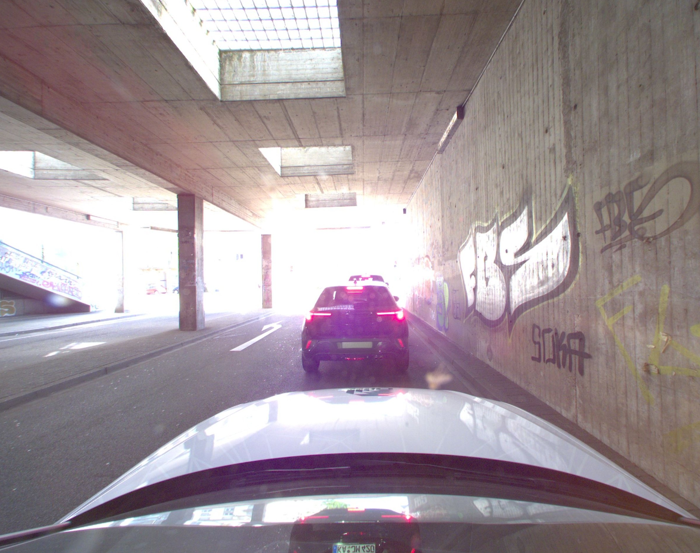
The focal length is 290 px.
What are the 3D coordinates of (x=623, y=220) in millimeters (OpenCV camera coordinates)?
(2170, -433, 2137)

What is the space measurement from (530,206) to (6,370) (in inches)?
338

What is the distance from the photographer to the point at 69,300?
51.2 feet

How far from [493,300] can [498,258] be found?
0.68m

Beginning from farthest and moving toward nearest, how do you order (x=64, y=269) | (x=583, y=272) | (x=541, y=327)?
(x=64, y=269) → (x=541, y=327) → (x=583, y=272)

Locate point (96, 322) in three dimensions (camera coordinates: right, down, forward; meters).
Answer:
(-11.43, 2.07, 13.61)

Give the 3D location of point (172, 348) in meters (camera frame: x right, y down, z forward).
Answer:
(-4.04, 1.64, 6.77)

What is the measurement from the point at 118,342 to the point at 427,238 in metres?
8.77

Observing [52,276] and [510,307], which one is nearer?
[510,307]

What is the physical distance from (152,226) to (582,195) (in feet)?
66.2

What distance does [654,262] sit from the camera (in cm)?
189

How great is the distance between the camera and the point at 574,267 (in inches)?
105

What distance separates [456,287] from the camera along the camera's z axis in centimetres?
623

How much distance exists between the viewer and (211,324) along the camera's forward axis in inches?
389

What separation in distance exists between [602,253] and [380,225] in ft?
48.2

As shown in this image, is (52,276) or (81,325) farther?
(52,276)

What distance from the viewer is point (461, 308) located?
595 cm

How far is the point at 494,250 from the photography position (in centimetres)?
437

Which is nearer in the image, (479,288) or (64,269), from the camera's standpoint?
(479,288)

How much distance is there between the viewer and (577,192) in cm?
261

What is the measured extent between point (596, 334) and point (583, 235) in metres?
0.90

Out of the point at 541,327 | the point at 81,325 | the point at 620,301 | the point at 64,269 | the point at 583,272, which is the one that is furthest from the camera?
the point at 64,269

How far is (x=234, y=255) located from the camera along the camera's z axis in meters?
49.2
